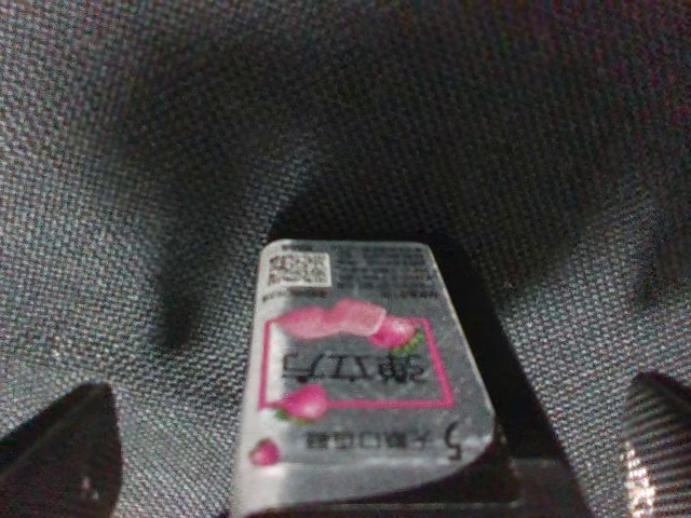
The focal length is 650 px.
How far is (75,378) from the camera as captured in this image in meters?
0.144

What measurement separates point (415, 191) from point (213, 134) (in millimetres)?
40

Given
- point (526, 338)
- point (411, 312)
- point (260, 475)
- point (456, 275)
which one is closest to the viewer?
point (260, 475)

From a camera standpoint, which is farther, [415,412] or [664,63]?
[664,63]

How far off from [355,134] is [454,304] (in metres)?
0.037

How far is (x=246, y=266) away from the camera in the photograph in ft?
0.441

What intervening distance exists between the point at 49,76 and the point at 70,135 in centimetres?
1.1

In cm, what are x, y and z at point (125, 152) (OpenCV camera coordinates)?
(-4.0, -1.9, 12.2)

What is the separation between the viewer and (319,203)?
12.9 cm

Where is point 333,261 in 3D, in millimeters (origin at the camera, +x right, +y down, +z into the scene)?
(-2, 1, 119)

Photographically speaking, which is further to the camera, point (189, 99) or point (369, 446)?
point (189, 99)

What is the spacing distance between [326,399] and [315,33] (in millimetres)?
63

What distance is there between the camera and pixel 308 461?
77 millimetres

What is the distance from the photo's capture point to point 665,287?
0.468ft

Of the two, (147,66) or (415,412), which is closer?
(415,412)

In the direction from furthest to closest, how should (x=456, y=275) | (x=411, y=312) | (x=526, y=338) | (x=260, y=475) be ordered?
(x=526, y=338), (x=456, y=275), (x=411, y=312), (x=260, y=475)

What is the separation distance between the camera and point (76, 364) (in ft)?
0.467

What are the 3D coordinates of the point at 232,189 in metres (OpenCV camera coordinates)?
(-0.021, -0.013, 0.125)

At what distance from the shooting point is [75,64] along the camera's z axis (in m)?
0.114

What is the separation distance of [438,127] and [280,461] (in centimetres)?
7.1

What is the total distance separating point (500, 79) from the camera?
0.391 ft

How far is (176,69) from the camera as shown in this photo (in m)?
0.115

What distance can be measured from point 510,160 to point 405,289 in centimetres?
3.6
